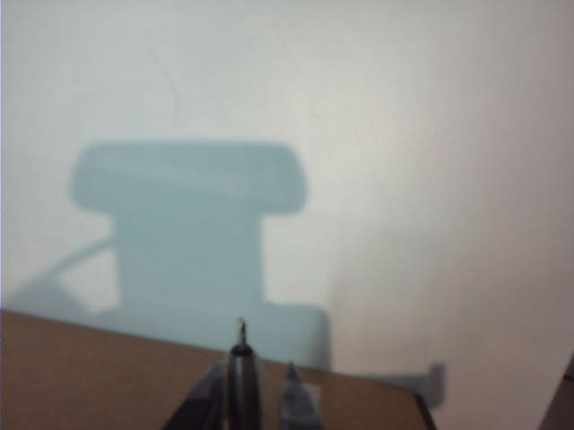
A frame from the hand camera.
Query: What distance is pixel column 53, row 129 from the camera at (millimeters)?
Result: It's 147 millimeters away.
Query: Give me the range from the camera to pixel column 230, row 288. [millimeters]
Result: I'd say 158 millimeters.
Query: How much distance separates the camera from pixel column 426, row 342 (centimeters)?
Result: Looks like 16.1 centimeters.
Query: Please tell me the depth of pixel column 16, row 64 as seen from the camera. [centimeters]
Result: 14.3 centimeters from the camera.
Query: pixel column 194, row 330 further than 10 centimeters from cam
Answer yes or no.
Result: yes
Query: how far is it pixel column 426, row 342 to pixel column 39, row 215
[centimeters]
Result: ~15.6 centimeters
